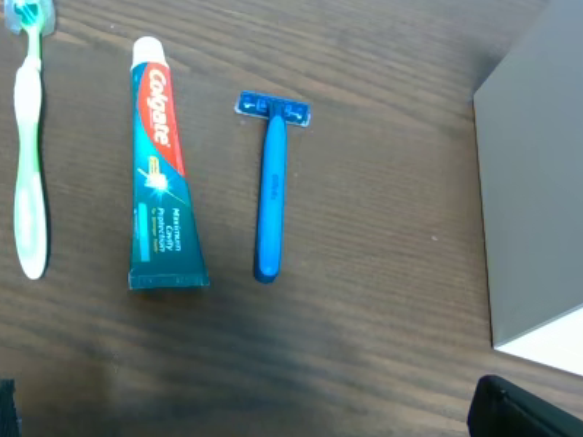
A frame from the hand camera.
With the gripper at the image centre, which of its sides is less likely to bump the toothpaste tube, right or left? -> right
Measuring sideways from the toothpaste tube, which edge of the frame, right or left, could a ruler reach only in the longest distance? -> right
